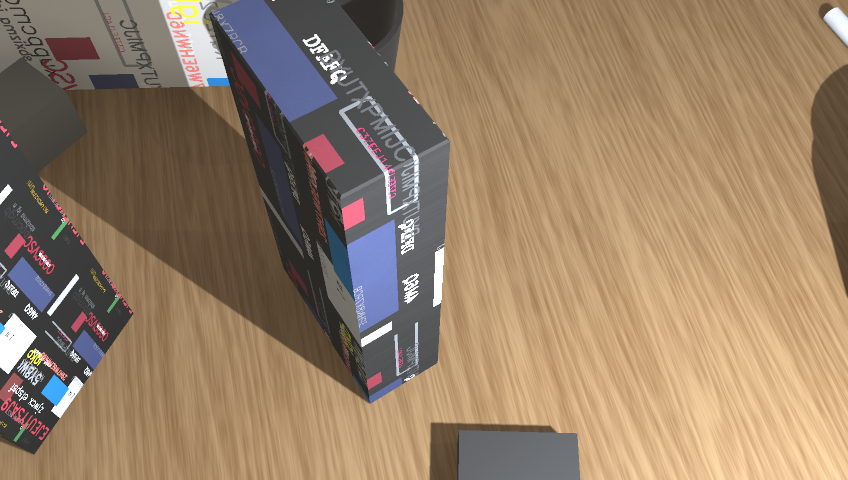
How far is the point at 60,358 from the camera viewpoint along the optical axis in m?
0.381

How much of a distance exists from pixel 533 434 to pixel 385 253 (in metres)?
0.136

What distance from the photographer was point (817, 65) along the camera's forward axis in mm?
509

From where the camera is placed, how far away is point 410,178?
26.0cm

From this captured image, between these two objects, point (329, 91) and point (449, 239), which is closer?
point (329, 91)

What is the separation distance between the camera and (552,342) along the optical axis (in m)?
0.421

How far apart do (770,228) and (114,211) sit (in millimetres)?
348

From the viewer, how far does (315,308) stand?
1.337 feet

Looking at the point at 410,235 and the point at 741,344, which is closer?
the point at 410,235

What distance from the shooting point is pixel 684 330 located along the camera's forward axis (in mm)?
425

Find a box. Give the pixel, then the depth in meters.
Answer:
(344,180), 0.249 meters

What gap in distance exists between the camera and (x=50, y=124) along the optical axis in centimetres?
45.5

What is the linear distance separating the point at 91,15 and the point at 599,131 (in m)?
0.279

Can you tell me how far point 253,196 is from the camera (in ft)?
1.513

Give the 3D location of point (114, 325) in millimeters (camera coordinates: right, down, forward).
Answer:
(-149, 41, 413)

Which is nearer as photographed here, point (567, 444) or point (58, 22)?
point (567, 444)

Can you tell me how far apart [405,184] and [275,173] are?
0.254 feet

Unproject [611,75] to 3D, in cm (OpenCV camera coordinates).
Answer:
(11.0, -9.7, 50.4)
